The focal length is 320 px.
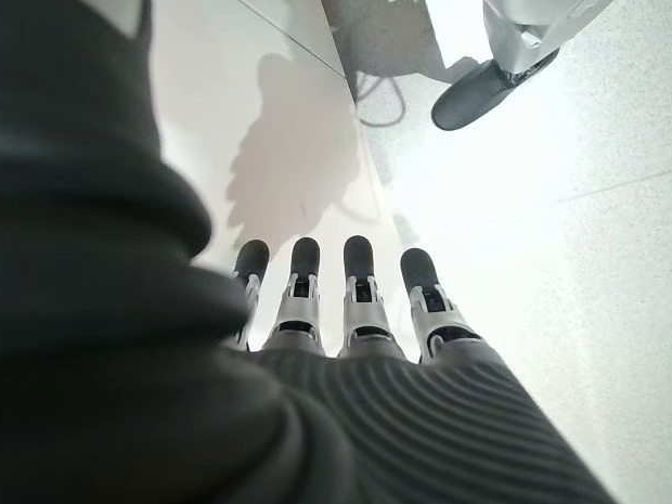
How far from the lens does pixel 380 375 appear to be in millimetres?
68

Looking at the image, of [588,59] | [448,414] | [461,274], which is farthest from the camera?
[461,274]

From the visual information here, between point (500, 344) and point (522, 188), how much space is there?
300 mm

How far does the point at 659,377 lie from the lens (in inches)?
24.23

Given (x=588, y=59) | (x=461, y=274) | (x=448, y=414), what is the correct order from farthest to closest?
(x=461, y=274), (x=588, y=59), (x=448, y=414)

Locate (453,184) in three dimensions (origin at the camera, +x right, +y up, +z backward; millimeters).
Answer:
(203, 117, -592)

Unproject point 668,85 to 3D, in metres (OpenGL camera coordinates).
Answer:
(0.466, 0.235, -0.486)

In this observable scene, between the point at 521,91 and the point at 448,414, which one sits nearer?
the point at 448,414

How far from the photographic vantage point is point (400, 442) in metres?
0.056

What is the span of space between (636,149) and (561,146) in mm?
98

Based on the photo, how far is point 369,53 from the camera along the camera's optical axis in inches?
21.71

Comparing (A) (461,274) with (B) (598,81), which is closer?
(B) (598,81)

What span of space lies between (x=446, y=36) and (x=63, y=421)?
2.092 feet

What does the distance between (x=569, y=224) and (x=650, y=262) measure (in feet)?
0.449

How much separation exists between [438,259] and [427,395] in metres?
0.600

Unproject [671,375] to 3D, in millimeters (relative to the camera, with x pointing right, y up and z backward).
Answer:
(588, -218, -610)

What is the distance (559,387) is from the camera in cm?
66.4

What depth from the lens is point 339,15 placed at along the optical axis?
1.771ft

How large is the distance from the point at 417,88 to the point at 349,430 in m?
0.598

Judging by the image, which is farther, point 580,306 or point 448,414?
point 580,306

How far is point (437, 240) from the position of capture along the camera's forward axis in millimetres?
629

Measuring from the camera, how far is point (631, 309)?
592 mm

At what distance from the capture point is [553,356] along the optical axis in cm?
64.8
